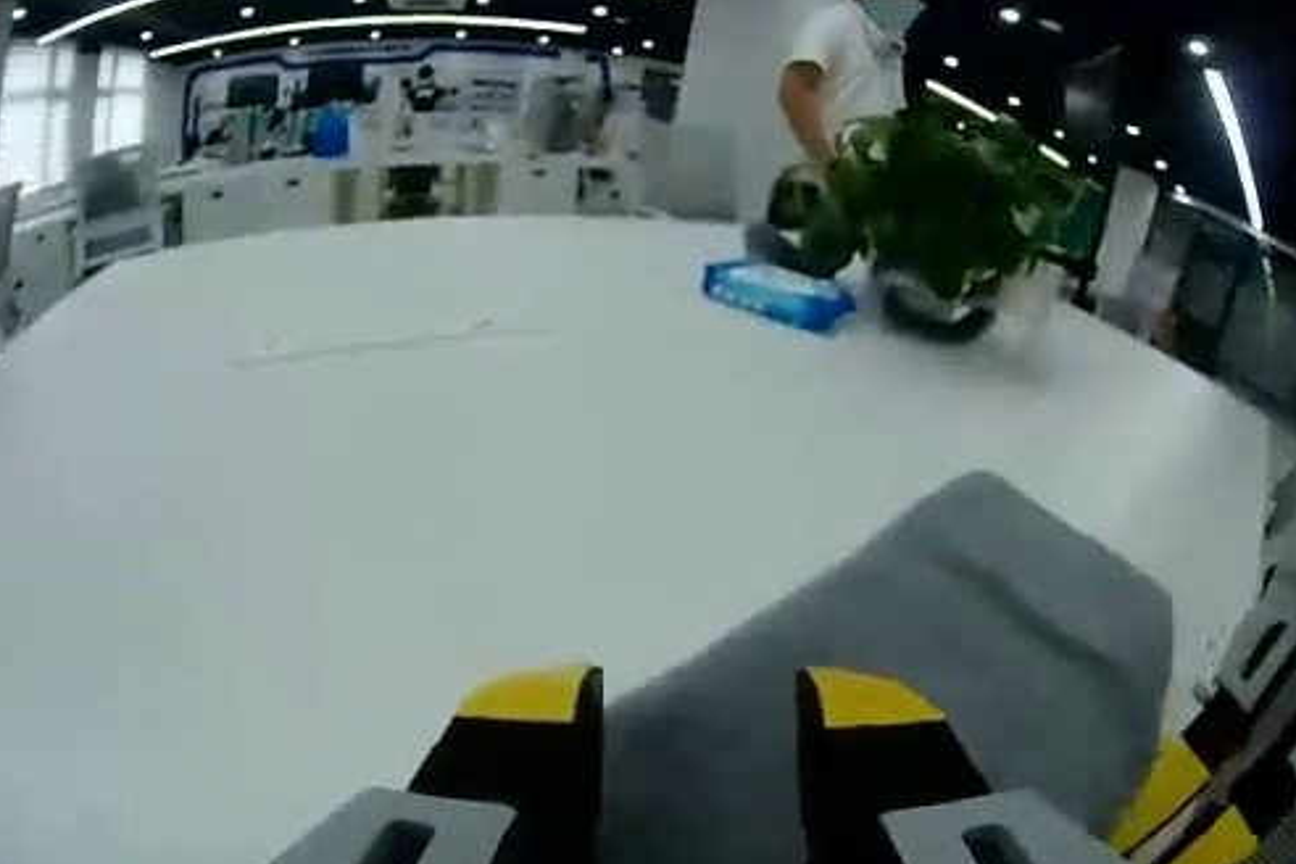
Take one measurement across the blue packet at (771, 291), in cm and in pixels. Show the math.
True span ≈ 17.7 cm
Edges: (703, 272), (848, 314)
Span in pixels = sqrt((848 - 703)^2 + (314 - 272)^2) = 151 px
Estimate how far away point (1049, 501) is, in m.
0.362
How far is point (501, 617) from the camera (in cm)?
21.2
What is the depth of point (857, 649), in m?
0.225
